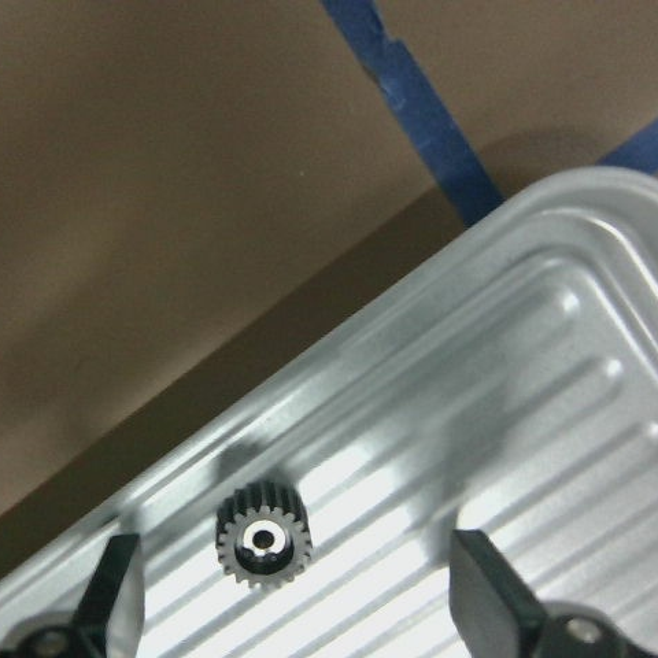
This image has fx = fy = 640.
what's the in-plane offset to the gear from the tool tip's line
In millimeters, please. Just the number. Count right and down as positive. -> -8, -14
